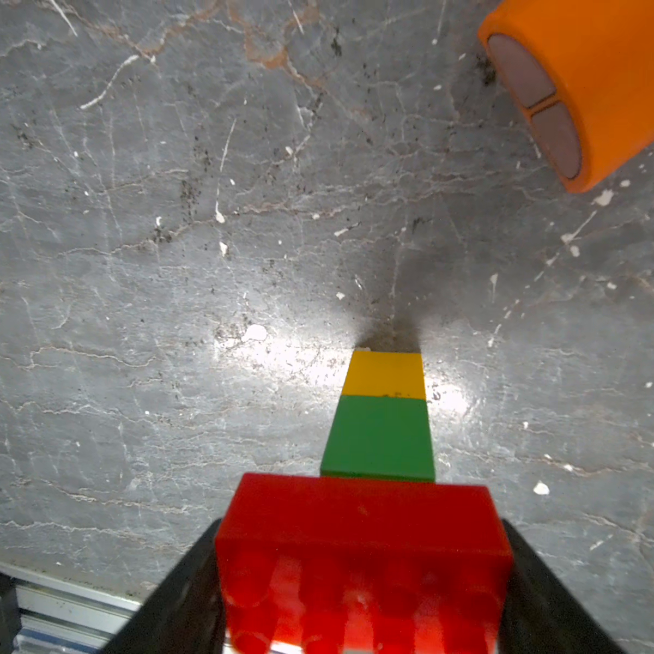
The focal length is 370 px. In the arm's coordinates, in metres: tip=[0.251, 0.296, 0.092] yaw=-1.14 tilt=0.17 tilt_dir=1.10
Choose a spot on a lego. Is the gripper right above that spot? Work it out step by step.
Lego: pixel (356, 564)
Where the gripper would land: (366, 537)
Gap right in the picture ≈ 0.000 m
Gap up in the picture ≈ 0.009 m, after correcting for the viewing angle (in raw pixels, the point is below the landing spot)
Picture right, in the arm's axes = (cos(yaw), sin(yaw)) = (cos(-1.14), sin(-1.14)) = (0.418, -0.909)
Picture up, in the arm's axes = (-sin(yaw), cos(yaw)) = (0.909, 0.418)
Move = gap right × picture right + gap up × picture up = 0.000 × (0.418, -0.909) + 0.009 × (0.909, 0.418) = (0.008, 0.004) m
Target = tip + move = (0.251, 0.296) + (0.008, 0.004) = (0.259, 0.300) m
Distance to move = √(0.008² + 0.004²) = 0.009 m
Lined up (within 0.02 m)? 0.009 < 0.02, so yes
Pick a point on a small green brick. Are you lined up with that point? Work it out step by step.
Small green brick: pixel (378, 446)
Where the gripper would land: (366, 537)
Gap right in the picture ≈ 0.001 m
Gap up in the picture ≈ 0.013 m
Picture right, in the arm's axes = (cos(yaw), sin(yaw)) = (cos(-1.14), sin(-1.14)) = (0.418, -0.909)
Picture up, in the arm's axes = (-sin(yaw), cos(yaw)) = (0.909, 0.418)
Move = gap right × picture right + gap up × picture up = 0.001 × (0.418, -0.909) + 0.013 × (0.909, 0.418) = (0.012, 0.005) m
Target = tip + move = (0.251, 0.296) + (0.012, 0.005) = (0.263, 0.301) m
Distance to move = √(0.012² + 0.005²) = 0.013 m
Lined up (within 0.02 m)? 0.013 < 0.02, so yes
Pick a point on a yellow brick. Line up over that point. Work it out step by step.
Yellow brick: pixel (381, 373)
Where the gripper would land: (366, 537)
Gap right in the picture ≈ 0.000 m
Gap up in the picture ≈ 0.014 m
Picture right, in the arm's axes = (cos(yaw), sin(yaw)) = (cos(-1.14), sin(-1.14)) = (0.418, -0.909)
Picture up, in the arm's axes = (-sin(yaw), cos(yaw)) = (0.909, 0.418)
Move = gap right × picture right + gap up × picture up = 0.000 × (0.418, -0.909) + 0.014 × (0.909, 0.418) = (0.013, 0.006) m
Target = tip + move = (0.251, 0.296) + (0.013, 0.006) = (0.264, 0.302) m
Distance to move = √(0.013² + 0.006²) = 0.014 m
Already lined up (within 0.02 m)? 0.014 < 0.02, so yes
